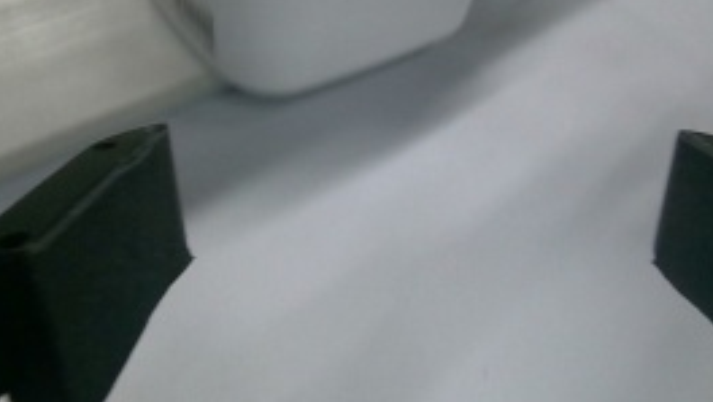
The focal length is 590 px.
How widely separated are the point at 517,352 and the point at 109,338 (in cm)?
13.5

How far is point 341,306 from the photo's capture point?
0.607 feet

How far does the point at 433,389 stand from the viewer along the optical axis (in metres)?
0.173

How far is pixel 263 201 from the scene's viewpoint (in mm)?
204

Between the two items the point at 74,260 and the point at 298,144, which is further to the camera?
the point at 298,144

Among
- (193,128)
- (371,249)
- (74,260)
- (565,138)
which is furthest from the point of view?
(565,138)

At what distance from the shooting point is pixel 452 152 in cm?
23.1

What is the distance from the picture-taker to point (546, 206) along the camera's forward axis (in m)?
0.221

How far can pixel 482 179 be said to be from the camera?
0.225 meters

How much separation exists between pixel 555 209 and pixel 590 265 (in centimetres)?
2.6

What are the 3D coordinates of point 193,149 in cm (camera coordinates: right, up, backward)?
(-5.9, 1.9, -21.3)

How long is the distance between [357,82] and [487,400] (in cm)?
13.7

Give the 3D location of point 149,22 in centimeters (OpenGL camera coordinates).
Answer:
(-8.0, 6.9, -22.7)

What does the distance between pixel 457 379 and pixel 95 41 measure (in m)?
0.173

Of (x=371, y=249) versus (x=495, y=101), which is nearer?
(x=371, y=249)

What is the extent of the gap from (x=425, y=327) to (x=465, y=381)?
0.020 metres

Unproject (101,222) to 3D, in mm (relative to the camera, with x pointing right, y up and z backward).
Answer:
(-34, -3, -80)

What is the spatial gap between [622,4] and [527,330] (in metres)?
0.222

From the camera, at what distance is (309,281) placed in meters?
0.189

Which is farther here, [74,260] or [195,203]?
[195,203]

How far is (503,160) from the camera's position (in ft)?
0.764

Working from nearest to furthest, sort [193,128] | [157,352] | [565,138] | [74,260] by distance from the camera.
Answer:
[74,260]
[157,352]
[193,128]
[565,138]

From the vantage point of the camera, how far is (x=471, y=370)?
0.178m
